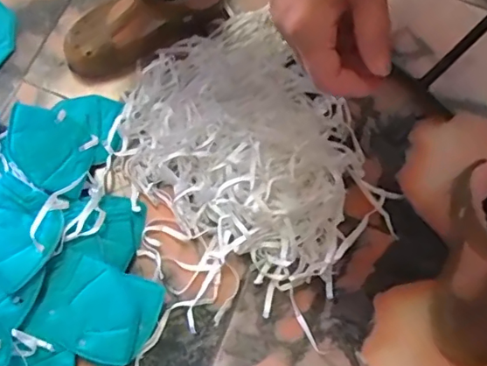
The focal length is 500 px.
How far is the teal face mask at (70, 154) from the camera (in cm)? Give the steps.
Opposite edges: (2, 150), (107, 151)
Real size ≈ 13.7 cm
Apparent size = √((107 - 2)² + (151 - 150)²) = 105 px
Depth = focal length · real size / apparent size = 500 · 13.7 / 105 = 65.2 cm
